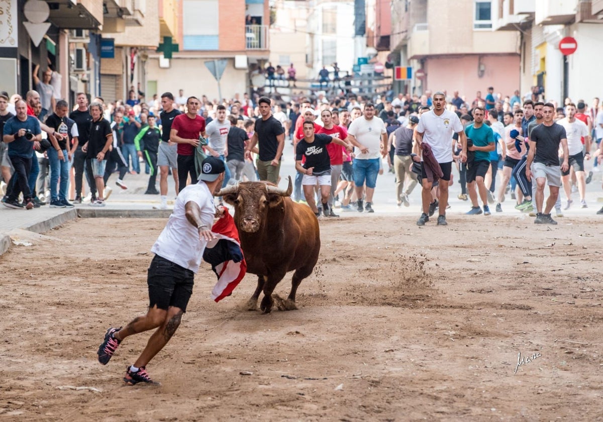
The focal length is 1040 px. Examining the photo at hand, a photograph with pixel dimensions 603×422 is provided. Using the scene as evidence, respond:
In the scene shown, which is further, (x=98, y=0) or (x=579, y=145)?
(x=98, y=0)

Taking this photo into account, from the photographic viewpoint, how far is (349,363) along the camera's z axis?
23.7 feet

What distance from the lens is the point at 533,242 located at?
14.4 meters

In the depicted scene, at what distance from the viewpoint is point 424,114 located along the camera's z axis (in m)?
16.5

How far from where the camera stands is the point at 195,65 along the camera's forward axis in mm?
59969

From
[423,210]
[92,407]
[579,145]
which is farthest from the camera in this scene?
[579,145]

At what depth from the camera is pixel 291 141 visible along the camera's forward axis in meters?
43.7

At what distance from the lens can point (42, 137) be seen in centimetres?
1714

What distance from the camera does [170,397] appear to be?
639cm

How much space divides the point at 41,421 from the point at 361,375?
2.12m

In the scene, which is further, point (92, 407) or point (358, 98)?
point (358, 98)

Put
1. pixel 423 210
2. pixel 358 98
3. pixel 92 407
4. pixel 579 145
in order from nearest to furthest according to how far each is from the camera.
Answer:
pixel 92 407 → pixel 423 210 → pixel 579 145 → pixel 358 98

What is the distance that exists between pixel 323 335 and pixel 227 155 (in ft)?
39.8

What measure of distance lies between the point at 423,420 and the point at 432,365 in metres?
1.33

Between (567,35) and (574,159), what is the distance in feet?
53.5

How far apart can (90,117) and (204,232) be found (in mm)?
12549

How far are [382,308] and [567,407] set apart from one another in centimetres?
348

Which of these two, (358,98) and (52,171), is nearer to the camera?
(52,171)

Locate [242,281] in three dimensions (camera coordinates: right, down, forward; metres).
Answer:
(-0.64, 0.77, 11.38)

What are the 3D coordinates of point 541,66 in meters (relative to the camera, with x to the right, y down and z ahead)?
(9.26, -5.58, 40.09)

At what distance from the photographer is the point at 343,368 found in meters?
7.09

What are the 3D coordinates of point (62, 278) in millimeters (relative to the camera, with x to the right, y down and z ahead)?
(-2570, 720, 11148)

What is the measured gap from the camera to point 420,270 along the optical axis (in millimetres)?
11703
